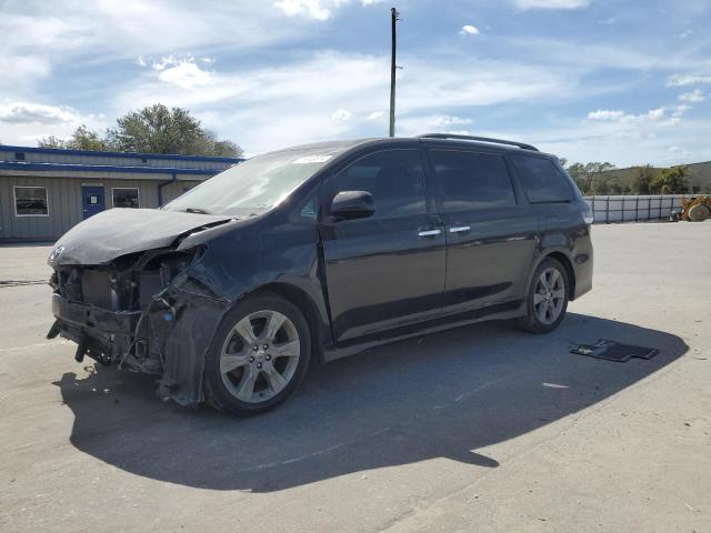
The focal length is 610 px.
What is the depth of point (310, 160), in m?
4.691
